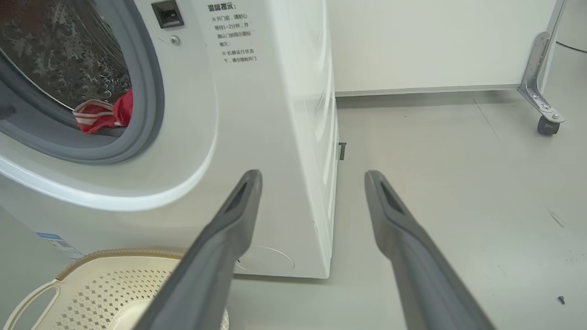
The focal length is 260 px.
Question: Is the spot at pixel (240,202) nearer to the camera than the caster at (547,124), or the other way round?
Answer: the spot at pixel (240,202)

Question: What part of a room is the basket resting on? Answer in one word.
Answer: Floor

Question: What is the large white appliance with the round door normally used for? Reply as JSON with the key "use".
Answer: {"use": "washing clothes"}

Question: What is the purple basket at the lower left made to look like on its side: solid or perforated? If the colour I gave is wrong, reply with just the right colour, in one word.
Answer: Cream

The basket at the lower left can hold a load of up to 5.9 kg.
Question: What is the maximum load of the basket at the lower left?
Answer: Up to 5.9 kg

